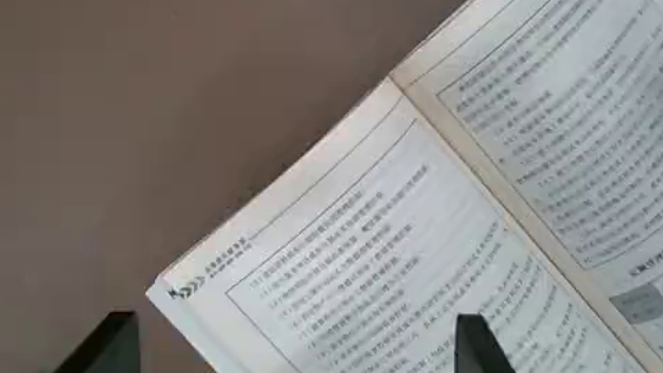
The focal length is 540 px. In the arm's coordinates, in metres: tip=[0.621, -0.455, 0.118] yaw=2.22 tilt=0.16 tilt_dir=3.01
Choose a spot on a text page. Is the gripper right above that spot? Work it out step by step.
Text page: pixel (321, 300)
Spot straight below the gripper: (292, 260)
Gap right in the picture: about 0.012 m
Gap up in the picture: about -0.018 m
Picture right, in the arm's axes = (cos(yaw), sin(yaw)) = (cos(2.22), sin(2.22)) = (-0.605, 0.797)
Picture up, in the arm's axes = (-sin(yaw), cos(yaw)) = (-0.797, -0.605)
Move = gap right * picture right + gap up * picture up = 0.012 * (-0.605, 0.797) + (-0.018) * (-0.797, -0.605) = (0.007, 0.020) m
New position = tip + move = (0.621, -0.455) + (0.007, 0.020) = (0.628, -0.435) m
Length of the move = sqrt(0.007^2 + 0.020^2) = 0.021 m
Lined up (within 0.02 m)? 0.021 >= 0.02, so no
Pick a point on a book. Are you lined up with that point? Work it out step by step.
Book: pixel (552, 174)
Spot straight below the gripper: (292, 260)
Gap right in the picture: about 0.124 m
Gap up in the picture: about 0.036 m
Picture right, in the arm's axes = (cos(yaw), sin(yaw)) = (cos(2.22), sin(2.22)) = (-0.605, 0.797)
Picture up, in the arm's axes = (-sin(yaw), cos(yaw)) = (-0.797, -0.605)
Move = gap right * picture right + gap up * picture up = 0.124 * (-0.605, 0.797) + 0.036 * (-0.797, -0.605) = (-0.104, 0.077) m
New position = tip + move = (0.621, -0.455) + (-0.104, 0.077) = (0.517, -0.378) m
Length of the move = sqrt((-0.104)^2 + 0.077^2) = 0.129 m
Lined up (within 0.02 m)? 0.129 >= 0.02, so no
